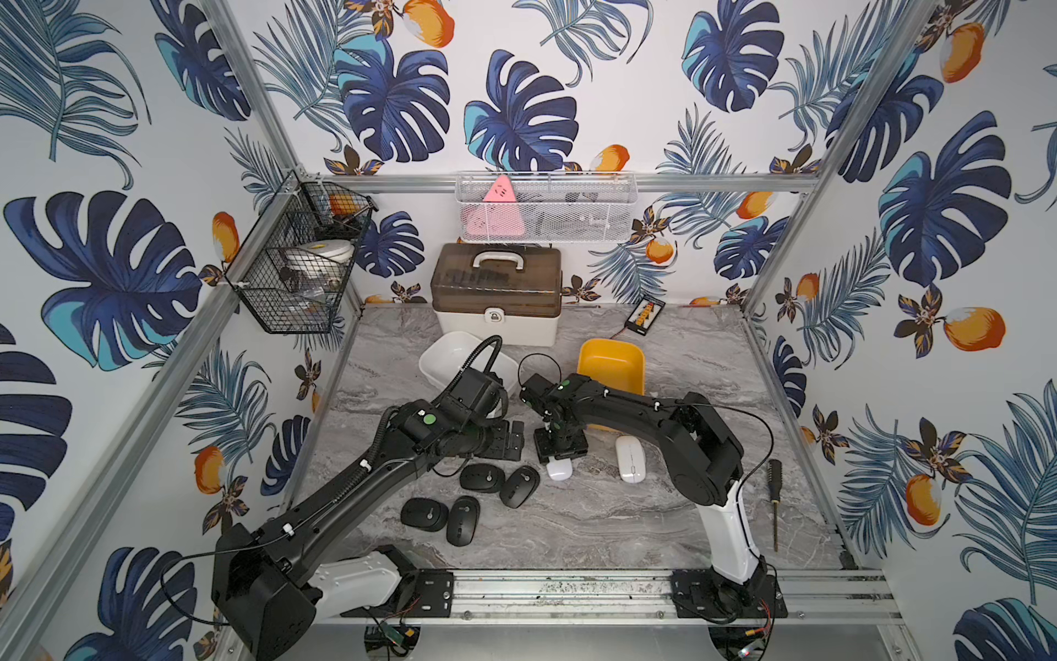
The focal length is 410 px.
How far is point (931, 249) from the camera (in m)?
0.690
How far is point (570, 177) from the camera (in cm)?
94.8
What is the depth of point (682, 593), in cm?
75.4
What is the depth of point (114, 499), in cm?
50.1
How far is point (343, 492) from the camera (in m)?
0.453
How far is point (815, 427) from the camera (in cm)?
98.2
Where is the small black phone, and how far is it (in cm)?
(646, 313), 119.9 cm
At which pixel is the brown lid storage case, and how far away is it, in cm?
(497, 293), 98.4 cm
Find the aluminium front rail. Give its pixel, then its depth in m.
(481, 596), 0.772 m
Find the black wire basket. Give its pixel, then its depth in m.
(292, 276), 0.957 m
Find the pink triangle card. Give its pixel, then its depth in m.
(498, 216), 0.885 m
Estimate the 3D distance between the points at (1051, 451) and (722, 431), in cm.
40.4
